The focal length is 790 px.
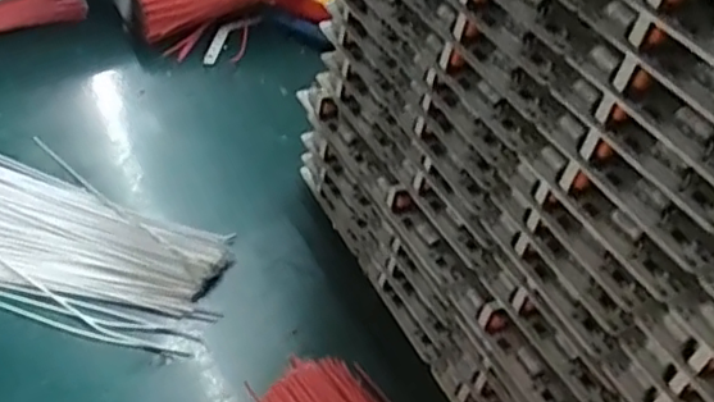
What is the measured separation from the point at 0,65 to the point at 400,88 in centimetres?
29.8

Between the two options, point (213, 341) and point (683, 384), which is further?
point (213, 341)

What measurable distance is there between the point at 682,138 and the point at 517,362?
0.124m

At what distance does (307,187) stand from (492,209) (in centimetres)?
16.5

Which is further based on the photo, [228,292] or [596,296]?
[228,292]

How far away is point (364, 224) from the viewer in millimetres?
419

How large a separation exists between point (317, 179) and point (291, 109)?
0.226 feet

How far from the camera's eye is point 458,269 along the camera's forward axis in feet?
1.154

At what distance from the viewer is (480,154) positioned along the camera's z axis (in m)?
0.315

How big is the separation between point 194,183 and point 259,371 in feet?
0.426

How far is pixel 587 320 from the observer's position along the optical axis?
288 mm

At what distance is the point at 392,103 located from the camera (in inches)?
14.49

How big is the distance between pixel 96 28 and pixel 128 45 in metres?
0.026

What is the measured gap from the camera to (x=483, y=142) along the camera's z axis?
0.311 meters

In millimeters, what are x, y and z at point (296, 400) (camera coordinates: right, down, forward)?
(-27, 89, 351)

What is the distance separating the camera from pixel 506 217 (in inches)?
12.41

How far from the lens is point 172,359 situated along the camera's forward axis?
36.3 centimetres

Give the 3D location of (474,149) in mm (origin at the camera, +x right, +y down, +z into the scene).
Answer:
(46, -20, 318)

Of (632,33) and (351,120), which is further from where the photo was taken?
(351,120)

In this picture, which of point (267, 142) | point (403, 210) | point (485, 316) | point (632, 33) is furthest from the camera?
point (267, 142)

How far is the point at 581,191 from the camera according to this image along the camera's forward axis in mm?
270

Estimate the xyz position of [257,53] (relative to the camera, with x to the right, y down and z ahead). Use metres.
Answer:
(-0.068, -0.100, 0.535)

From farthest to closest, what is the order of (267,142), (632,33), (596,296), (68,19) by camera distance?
(68,19)
(267,142)
(596,296)
(632,33)
